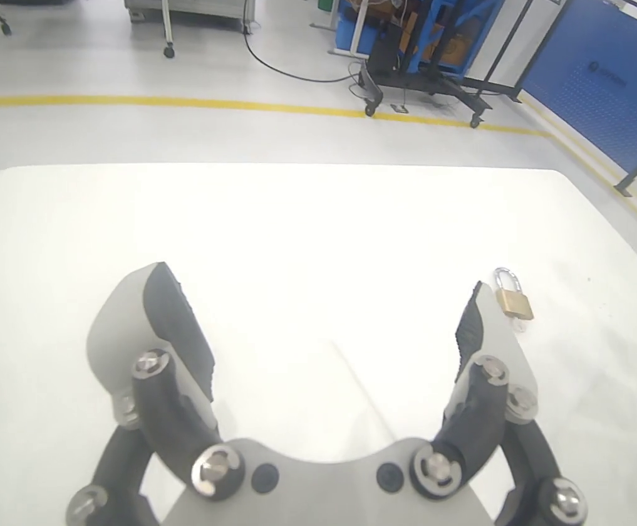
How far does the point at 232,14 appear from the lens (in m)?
2.531

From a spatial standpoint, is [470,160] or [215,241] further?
[470,160]

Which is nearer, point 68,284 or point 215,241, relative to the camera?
point 68,284

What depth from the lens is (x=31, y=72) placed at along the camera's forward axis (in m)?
1.639

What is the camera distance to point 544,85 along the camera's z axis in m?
2.742

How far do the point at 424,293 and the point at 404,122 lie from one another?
7.351 ft

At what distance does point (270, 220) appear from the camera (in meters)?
0.362

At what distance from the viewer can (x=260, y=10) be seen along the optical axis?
123.34 inches

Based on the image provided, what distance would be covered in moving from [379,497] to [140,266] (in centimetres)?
30.0

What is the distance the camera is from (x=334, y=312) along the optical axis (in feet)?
1.010

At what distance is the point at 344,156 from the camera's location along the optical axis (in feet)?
5.850

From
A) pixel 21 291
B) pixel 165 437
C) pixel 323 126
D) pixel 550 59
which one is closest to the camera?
pixel 165 437

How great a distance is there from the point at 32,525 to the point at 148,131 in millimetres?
1730

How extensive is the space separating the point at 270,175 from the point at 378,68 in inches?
100.40

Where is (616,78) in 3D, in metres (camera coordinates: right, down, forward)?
(2.447, -1.528, 2.164)

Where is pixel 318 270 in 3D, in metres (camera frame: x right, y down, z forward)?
(0.000, 0.008, 0.335)

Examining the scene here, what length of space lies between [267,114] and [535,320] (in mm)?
1912

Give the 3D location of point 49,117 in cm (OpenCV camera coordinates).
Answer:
(-130.4, -70.4, 144.4)

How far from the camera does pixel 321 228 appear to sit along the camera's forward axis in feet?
1.225

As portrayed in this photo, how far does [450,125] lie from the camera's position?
238.4cm

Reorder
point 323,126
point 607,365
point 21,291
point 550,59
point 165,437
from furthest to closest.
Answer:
point 550,59, point 323,126, point 607,365, point 21,291, point 165,437

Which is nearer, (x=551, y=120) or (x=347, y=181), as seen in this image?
(x=347, y=181)

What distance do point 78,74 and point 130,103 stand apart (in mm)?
430
